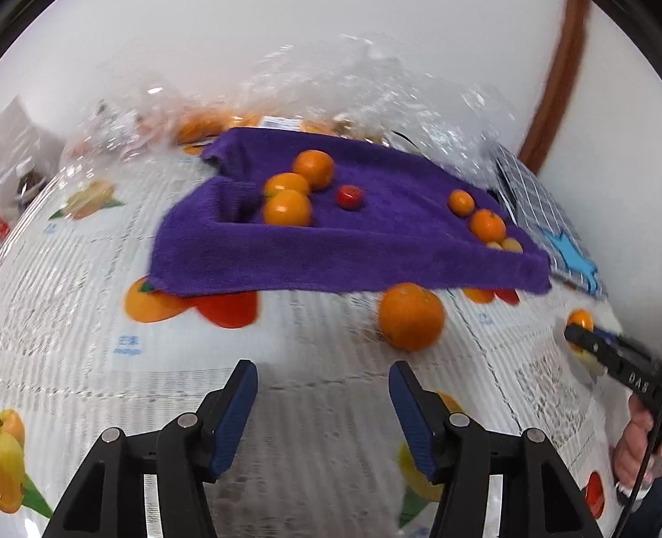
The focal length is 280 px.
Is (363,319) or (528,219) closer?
(363,319)

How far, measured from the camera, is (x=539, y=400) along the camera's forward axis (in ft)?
0.480

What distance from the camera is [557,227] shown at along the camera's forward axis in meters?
0.391

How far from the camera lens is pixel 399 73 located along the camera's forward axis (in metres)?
0.399

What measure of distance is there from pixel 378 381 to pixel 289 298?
7.3 cm

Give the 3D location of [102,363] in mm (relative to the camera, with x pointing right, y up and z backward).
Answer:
(-117, -45, -100)

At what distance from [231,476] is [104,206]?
0.244m

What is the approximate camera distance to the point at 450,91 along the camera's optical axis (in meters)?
0.314

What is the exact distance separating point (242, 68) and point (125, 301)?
39.5 centimetres

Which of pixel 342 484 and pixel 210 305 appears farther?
pixel 210 305

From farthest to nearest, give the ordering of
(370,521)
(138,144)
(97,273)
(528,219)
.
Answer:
(528,219) > (138,144) > (97,273) > (370,521)

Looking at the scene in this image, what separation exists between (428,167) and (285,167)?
0.200 m

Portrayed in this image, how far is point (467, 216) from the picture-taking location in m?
0.314

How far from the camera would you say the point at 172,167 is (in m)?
0.260

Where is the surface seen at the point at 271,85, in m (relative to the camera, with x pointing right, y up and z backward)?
(-0.086, 0.281, -0.348)

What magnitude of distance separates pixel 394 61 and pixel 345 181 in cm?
32.2

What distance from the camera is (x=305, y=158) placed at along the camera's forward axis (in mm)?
240

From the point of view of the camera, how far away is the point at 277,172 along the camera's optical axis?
0.916 feet

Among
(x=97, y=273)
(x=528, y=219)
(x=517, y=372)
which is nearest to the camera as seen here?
(x=97, y=273)

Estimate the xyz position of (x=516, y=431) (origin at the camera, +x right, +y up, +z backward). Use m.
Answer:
(0.122, -0.100, -0.126)

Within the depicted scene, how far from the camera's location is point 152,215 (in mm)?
192

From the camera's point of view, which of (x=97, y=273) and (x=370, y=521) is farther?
(x=97, y=273)

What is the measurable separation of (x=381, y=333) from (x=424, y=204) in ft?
0.642
